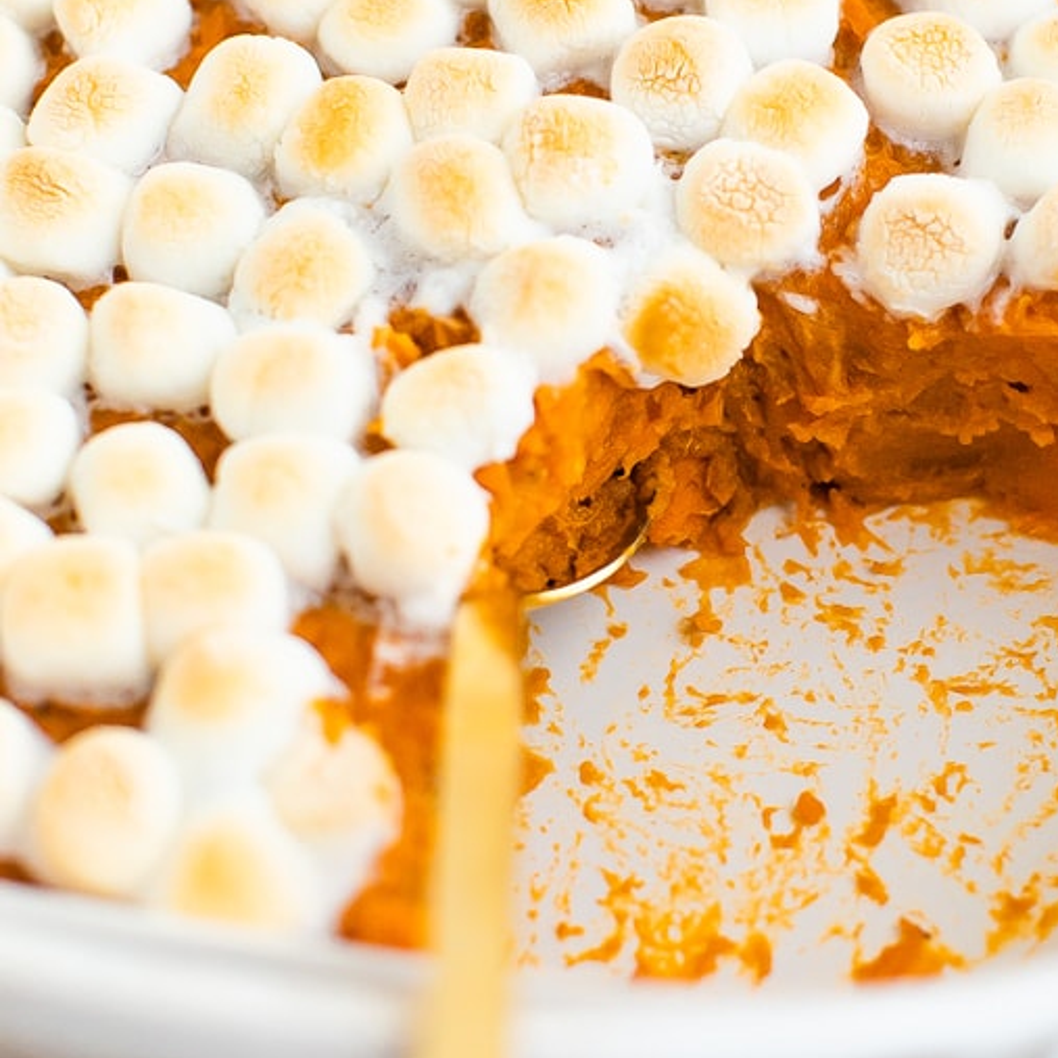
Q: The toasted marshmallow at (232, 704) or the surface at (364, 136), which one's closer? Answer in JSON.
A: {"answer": "toasted marshmallow at (232, 704)"}
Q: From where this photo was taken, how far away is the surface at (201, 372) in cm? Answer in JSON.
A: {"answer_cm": 30.1}
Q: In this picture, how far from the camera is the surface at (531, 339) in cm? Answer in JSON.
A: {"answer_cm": 30.2}
